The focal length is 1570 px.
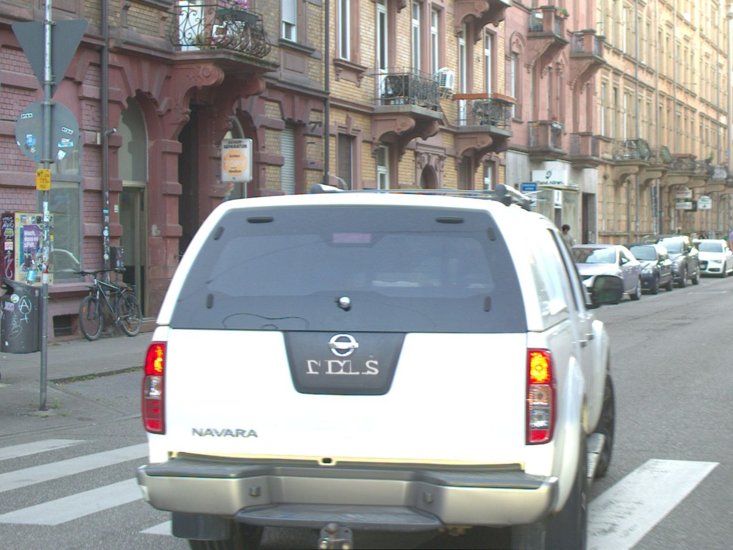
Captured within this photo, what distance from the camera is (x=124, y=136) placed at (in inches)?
948

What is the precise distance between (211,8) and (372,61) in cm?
763

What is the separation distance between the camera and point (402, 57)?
122 ft

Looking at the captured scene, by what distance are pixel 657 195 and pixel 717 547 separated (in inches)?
2434

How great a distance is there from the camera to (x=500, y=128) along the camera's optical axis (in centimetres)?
4147

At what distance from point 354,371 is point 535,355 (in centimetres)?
71

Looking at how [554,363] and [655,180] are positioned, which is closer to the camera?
[554,363]

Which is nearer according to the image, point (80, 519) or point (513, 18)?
point (80, 519)

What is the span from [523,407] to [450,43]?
116 feet

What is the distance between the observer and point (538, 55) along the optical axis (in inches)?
1911

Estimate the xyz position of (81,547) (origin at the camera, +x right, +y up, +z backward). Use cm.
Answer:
(-143, -136, -789)

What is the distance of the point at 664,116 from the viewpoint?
70619 millimetres

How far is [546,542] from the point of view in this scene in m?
6.60

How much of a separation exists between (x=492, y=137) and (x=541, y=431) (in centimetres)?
3584

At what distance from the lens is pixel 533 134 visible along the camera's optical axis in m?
48.2

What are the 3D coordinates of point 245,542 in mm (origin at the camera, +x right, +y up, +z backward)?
(-539, -1182, -7008)

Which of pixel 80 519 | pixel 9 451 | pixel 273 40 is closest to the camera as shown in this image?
pixel 80 519

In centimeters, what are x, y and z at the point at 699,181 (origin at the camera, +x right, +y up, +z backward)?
(1622, 454, -7630)

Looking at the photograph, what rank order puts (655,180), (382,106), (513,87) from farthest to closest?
1. (655,180)
2. (513,87)
3. (382,106)

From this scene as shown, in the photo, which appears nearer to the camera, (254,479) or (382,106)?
(254,479)

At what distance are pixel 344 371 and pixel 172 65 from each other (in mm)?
20001

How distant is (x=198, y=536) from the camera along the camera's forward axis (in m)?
6.94

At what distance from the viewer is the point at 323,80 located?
3207 cm
